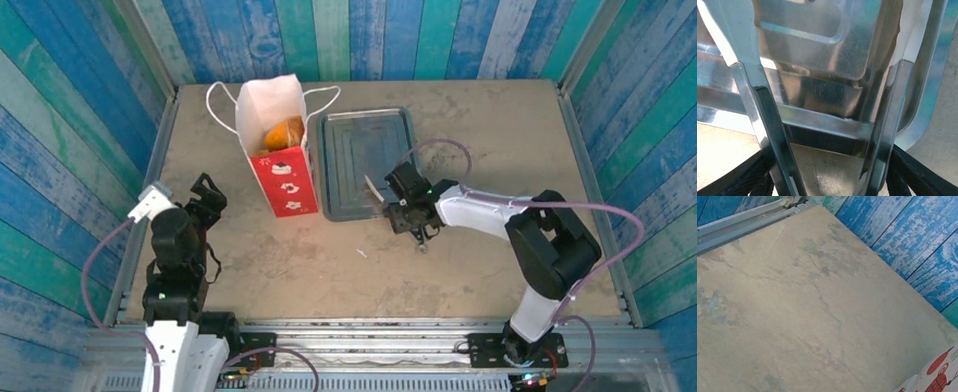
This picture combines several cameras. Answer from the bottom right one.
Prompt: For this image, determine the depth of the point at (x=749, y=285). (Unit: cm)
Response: Estimated at 42.9 centimetres.

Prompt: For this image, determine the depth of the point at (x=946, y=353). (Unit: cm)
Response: Depth: 34.1 centimetres.

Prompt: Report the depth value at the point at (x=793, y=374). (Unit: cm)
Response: 37.7 centimetres.

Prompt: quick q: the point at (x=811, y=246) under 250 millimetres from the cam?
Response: No

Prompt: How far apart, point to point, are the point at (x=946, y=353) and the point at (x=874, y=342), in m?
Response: The distance is about 0.150 metres.

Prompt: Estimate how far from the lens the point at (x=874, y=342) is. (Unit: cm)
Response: Maybe 47.9 centimetres.

